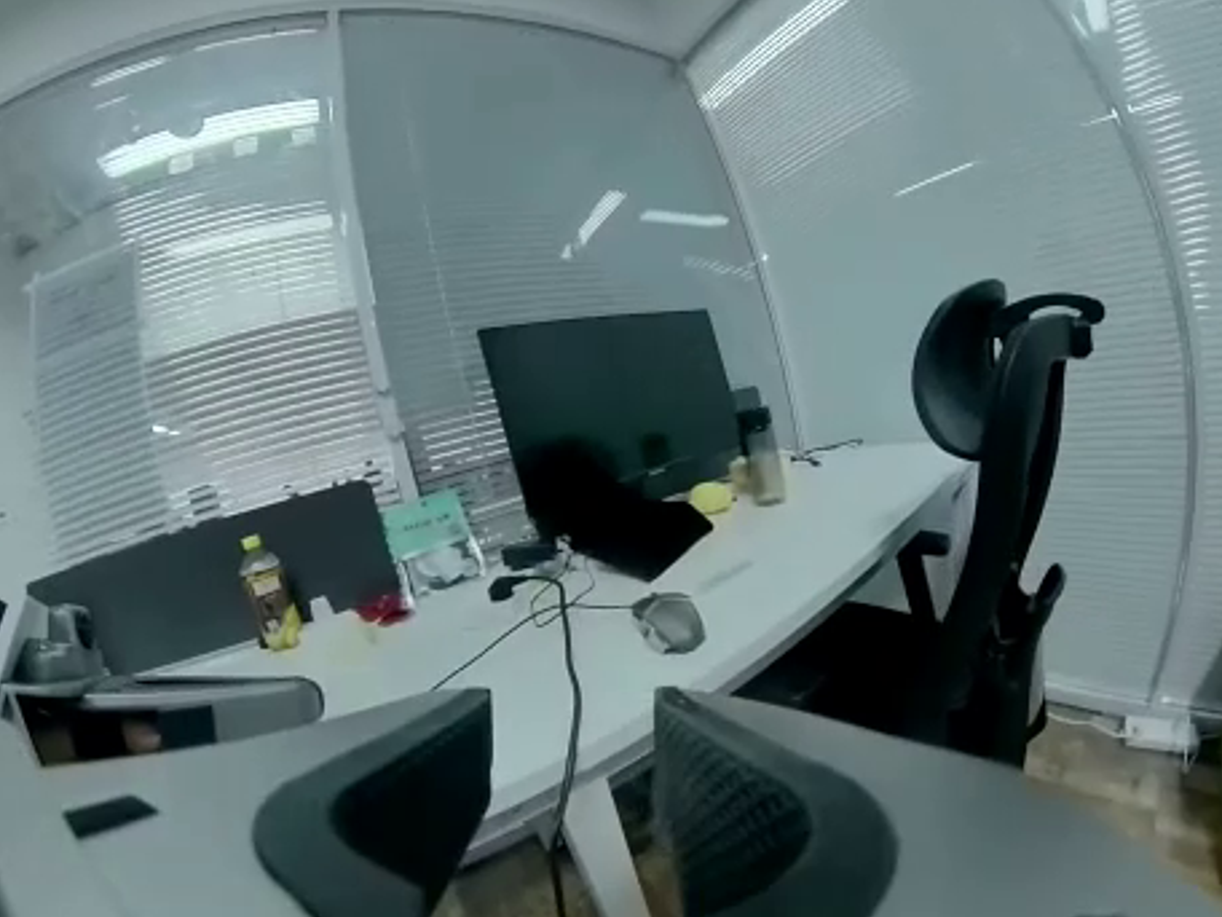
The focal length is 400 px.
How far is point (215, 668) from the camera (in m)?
0.55
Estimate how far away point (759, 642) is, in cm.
35.5
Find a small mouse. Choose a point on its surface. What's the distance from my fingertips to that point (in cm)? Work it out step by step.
Where the fingertips would meet: pixel (537, 684), depth ~ 10.7 cm
Small mouse: pixel (668, 623), depth ~ 38.1 cm
Forward = object depth - fingertip depth = 38.1 - 10.7 = 27.4 cm
Right of the fingertips ~ 11.1 cm
Down from the fingertips ~ 7.5 cm
Distance = sqrt(forward**2 + right**2 + down**2) = sqrt(27.4**2 + 11.1**2 + 7.5**2) = 30.5 cm
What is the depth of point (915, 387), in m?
0.33
